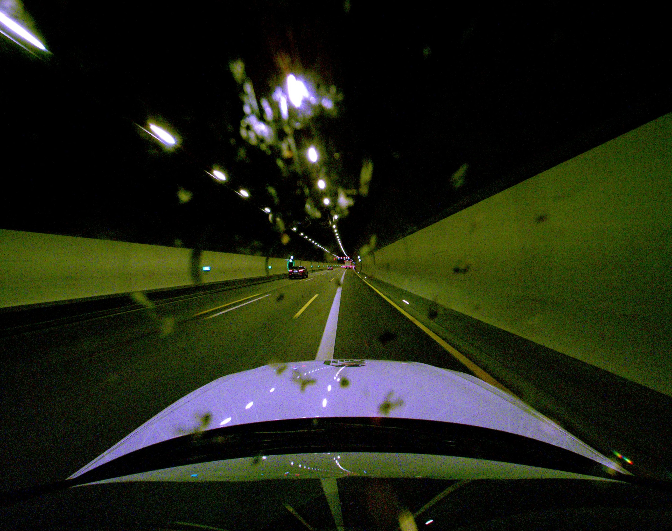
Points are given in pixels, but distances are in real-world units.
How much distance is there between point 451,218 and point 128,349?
9089 mm

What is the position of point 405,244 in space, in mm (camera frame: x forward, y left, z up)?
(14847, -3815, 1116)

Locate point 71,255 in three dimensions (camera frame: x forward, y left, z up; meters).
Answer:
(12.03, 12.86, 0.39)

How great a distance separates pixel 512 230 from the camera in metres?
5.48

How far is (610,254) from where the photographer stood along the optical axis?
11.4ft

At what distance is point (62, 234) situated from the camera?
11360 mm

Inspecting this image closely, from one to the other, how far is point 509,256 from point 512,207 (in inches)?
42.2

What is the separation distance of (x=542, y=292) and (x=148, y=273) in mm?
20492

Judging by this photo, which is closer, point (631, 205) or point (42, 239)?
point (631, 205)

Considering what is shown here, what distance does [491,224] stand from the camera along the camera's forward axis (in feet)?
20.2

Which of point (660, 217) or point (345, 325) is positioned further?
point (345, 325)

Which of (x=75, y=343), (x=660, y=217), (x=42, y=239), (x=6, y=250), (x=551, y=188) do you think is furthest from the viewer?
(x=42, y=239)

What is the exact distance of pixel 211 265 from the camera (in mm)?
24554

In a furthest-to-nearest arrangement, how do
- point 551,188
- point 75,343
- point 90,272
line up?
1. point 90,272
2. point 75,343
3. point 551,188

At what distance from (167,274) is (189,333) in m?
15.3

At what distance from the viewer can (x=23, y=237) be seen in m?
10.1

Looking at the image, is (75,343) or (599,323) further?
(75,343)

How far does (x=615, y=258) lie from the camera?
11.3 feet

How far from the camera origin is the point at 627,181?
320 cm

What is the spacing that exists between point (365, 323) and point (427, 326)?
62.7 inches

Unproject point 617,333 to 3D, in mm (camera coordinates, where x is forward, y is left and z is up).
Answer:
(3265, -3596, -884)

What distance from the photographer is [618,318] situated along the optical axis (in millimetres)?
3306

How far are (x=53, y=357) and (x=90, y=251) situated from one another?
36.4 feet
